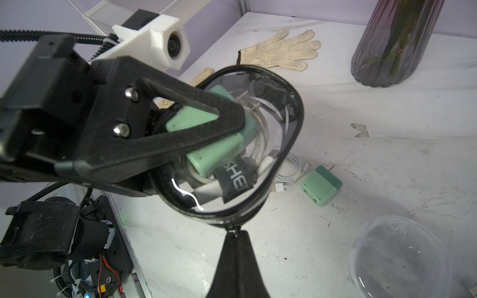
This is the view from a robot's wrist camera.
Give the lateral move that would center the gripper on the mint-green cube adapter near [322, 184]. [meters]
0.129 m to the right

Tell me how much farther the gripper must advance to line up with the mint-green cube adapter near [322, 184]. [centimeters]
approx. 14.0 cm

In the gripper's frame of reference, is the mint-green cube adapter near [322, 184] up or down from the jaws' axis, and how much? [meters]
0.074 m down

